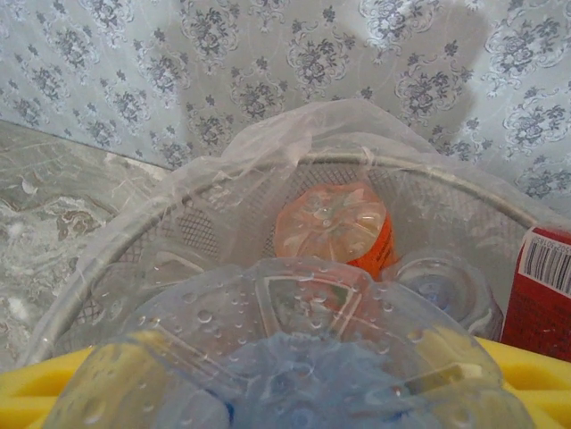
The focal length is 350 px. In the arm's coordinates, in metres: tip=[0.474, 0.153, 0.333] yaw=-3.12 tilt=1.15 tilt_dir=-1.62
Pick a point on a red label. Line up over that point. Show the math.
Red label: pixel (540, 286)
Where the gripper would land: (290, 347)
Gap right in the image ≈ 0.103 m
Gap up in the image ≈ 0.033 m
Image right, in the arm's axes = (cos(yaw), sin(yaw)) = (cos(-3.12), sin(-3.12)) = (-1.000, -0.022)
Image up, in the arm's axes = (-sin(yaw), cos(yaw)) = (0.022, -1.000)
Move = gap right · image right + gap up · image up = 0.103 · (-1.000, -0.022) + 0.033 · (0.022, -1.000) = (-0.102, -0.035) m
Target = tip + move = (0.474, 0.153) + (-0.102, -0.035) = (0.372, 0.118) m
Distance to move = √((-0.102)² + (-0.035)²) = 0.108 m
Lined up before moving (within 0.02 m)? 0.108 ≥ 0.02, so no
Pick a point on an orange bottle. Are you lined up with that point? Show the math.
Orange bottle: pixel (332, 223)
Where the gripper would land: (290, 347)
Gap right in the image ≈ 0.030 m
Gap up in the image ≈ 0.079 m
Image right, in the arm's axes = (cos(yaw), sin(yaw)) = (cos(-3.12), sin(-3.12)) = (-1.000, -0.022)
Image up, in the arm's axes = (-sin(yaw), cos(yaw)) = (0.022, -1.000)
Move = gap right · image right + gap up · image up = 0.030 · (-1.000, -0.022) + 0.079 · (0.022, -1.000) = (-0.028, -0.080) m
Target = tip + move = (0.474, 0.153) + (-0.028, -0.080) = (0.446, 0.073) m
Distance to move = √((-0.028)² + (-0.080)²) = 0.085 m
Lined up (within 0.02 m)? 0.085 ≥ 0.02, so no
